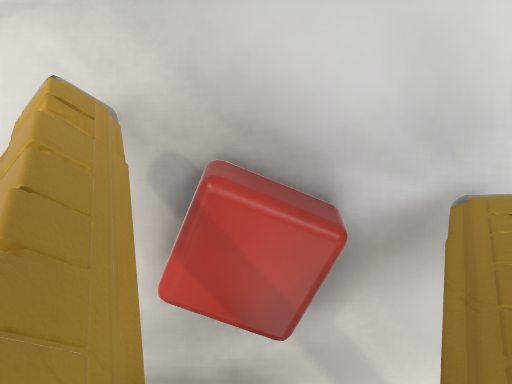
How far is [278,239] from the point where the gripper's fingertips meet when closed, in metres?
0.012

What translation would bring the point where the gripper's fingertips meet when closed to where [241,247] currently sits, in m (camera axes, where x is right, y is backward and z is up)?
(-0.006, 0.007, 0.005)

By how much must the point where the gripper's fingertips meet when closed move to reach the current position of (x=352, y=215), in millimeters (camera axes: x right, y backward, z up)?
(33, -14, 14)

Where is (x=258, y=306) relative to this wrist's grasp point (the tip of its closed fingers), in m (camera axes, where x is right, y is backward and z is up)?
(-0.001, -0.002, -0.016)

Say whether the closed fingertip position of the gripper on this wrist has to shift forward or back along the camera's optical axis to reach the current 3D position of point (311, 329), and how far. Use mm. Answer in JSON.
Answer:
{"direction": "forward", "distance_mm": 35}

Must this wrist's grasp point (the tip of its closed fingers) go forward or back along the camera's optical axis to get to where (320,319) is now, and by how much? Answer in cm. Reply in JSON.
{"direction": "forward", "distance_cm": 3.3}

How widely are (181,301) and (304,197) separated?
0.053 meters

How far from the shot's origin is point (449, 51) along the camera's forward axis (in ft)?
0.411

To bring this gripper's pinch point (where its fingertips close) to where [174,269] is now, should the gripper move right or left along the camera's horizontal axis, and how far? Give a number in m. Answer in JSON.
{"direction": "left", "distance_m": 0.028}

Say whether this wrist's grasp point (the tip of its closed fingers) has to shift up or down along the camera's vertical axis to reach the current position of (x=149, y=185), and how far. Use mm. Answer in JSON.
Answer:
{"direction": "up", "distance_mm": 25}

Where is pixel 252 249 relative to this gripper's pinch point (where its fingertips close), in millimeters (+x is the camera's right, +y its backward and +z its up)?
(-3, 6, 4)

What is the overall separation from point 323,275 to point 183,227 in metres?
0.047

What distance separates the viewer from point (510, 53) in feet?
0.411

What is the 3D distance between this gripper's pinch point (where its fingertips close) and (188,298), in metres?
0.027

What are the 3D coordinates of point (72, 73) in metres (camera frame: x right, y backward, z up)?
(-0.058, -0.129, 0.037)

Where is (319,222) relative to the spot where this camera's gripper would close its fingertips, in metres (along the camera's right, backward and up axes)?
(0.018, 0.008, 0.013)

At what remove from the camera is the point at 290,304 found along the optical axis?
0.136 m

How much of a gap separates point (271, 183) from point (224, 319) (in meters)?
0.049

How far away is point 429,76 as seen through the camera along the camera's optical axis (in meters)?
0.128

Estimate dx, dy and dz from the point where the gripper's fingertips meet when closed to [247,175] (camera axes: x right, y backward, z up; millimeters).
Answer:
(-4, 1, 28)
